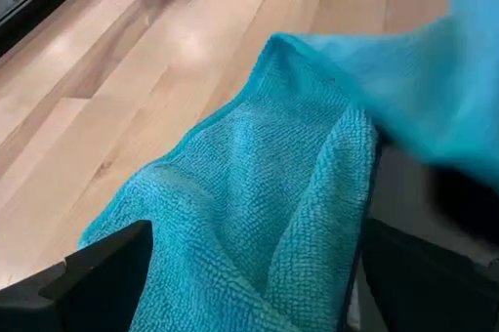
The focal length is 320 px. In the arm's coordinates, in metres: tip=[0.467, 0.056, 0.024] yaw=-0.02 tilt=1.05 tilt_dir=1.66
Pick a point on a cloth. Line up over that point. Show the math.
Cloth: at (250, 198)
Where the gripper would land: (261, 251)
Offset right in the image ≈ -0.002 m
Offset up in the image ≈ 0.024 m
Image right, in the arm's axes = (cos(yaw), sin(yaw)) = (cos(-0.02), sin(-0.02)) = (1.000, -0.020)
Image up, in the arm's axes = (-sin(yaw), cos(yaw)) = (0.020, 1.000)
Move = offset right × image right + offset up × image up = -0.002 × (1.000, -0.020) + 0.024 × (0.020, 1.000) = (-0.002, 0.024) m
Target = tip + move = (0.467, 0.056) + (-0.002, 0.024) = (0.465, 0.080) m
Distance to move = √((-0.002)² + 0.024²) = 0.024 m
Lined up already (within 0.02 m)? 0.024 ≥ 0.02, so no
